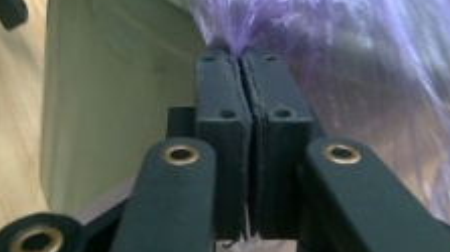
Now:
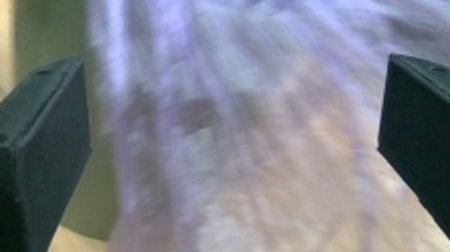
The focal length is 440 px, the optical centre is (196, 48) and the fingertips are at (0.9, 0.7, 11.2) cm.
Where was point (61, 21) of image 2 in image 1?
[107, 14]
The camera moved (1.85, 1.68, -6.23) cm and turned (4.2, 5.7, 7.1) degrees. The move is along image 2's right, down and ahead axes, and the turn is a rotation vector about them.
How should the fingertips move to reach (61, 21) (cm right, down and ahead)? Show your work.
Match in image 1: (107, 14)
Lens distortion: small
With the camera's turn undone = (107, 14) rotated by (-4.2, -5.7, -7.1) degrees = (59, 60)
Parallax in y = 60 - 21 = 39 px
Pixels from centre = 60 - 48 = 12 px
Depth = (focal length × move down - pixels from centre × move ahead) / parallax = (440 × 1.68 - 12 × (-6.23)) / 39 = (739.2 - (-74.76)) / 39 = 813.96 / 39 = 20.9 cm
Right of the camera = (x - centre x) × depth / focal length = (61 - 196) × 20.9 / 440 = -6.4 cm
Down from the camera = (y - centre y) × depth / focal length = (21 - 48) × 20.9 / 440 = -1.3 cm
Offset = (right, down, depth) - fingertips = (-6.4, -1.3, 20.9) - (0.9, 0.7, 11.2) = (-7.3, -2.0, 9.7) cm
If I closed now, would that point be between the fingertips? no
